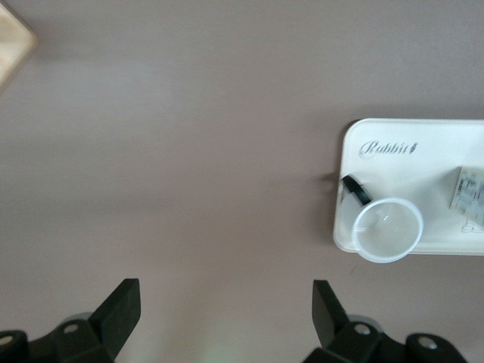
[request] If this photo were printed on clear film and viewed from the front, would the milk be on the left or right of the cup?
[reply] right
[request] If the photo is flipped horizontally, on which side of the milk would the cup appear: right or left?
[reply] right
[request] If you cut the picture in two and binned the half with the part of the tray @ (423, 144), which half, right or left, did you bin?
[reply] right
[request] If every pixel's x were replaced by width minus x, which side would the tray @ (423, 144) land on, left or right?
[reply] left
